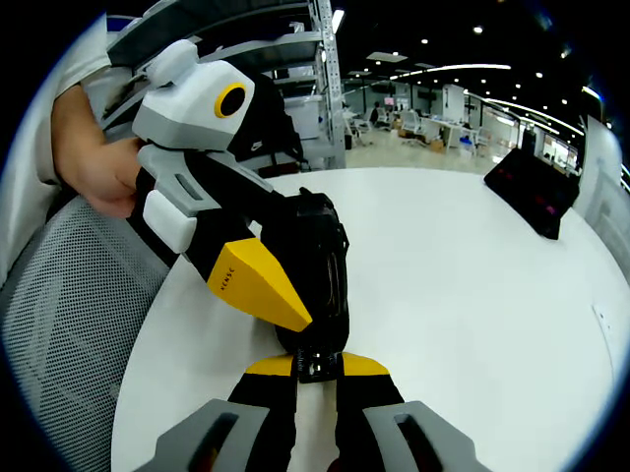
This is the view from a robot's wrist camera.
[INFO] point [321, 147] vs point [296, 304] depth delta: 84.9 cm
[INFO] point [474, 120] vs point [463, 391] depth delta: 316.9 cm
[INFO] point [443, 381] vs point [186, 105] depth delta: 2.9 cm
